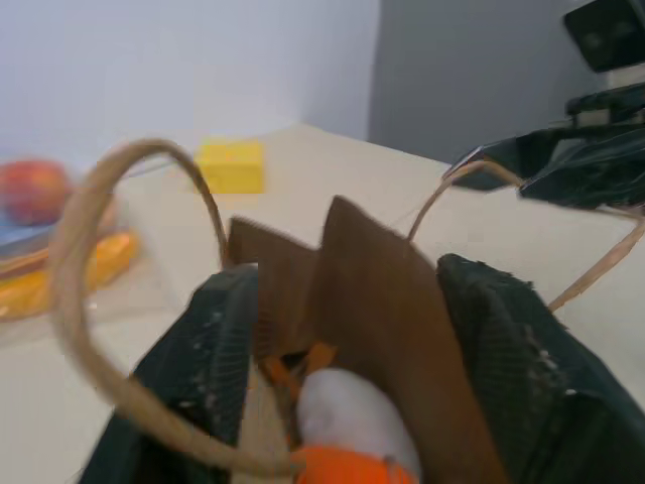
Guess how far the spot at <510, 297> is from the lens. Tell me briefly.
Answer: Relative to the camera, the spot at <510, 297> sits at a depth of 7 centimetres.
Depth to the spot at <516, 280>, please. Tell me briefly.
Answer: In this image, the depth of the spot at <516, 280> is roughly 8 centimetres.
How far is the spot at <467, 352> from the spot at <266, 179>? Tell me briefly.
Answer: From the spot at <467, 352> to the spot at <266, 179> it is 57 centimetres.
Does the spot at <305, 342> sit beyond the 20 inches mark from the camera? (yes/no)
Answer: no
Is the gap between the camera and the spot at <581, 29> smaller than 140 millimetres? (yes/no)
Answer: no
